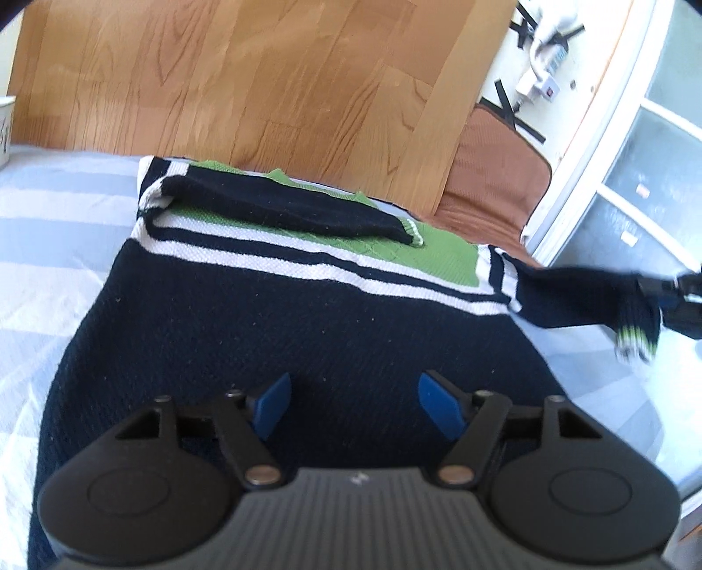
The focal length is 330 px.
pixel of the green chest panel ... (x=439, y=259)
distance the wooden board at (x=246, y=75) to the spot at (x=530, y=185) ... 63 cm.
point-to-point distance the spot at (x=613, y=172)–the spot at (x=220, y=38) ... 82 cm.
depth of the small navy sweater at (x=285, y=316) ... 20 cm.
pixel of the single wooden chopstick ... Not in the image.
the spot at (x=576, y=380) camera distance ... 30 cm.
